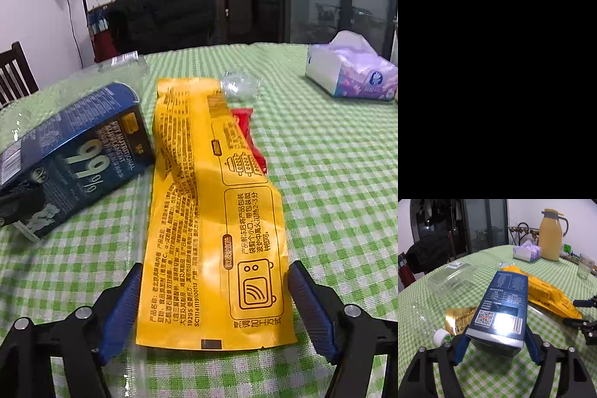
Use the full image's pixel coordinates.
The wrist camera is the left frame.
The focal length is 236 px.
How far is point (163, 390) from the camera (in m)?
0.087
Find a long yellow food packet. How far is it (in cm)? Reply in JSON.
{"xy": [213, 199], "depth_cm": 13.9}
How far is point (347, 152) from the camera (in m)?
0.196
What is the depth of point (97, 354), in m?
0.056
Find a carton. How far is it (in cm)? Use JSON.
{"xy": [83, 164], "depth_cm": 14.3}
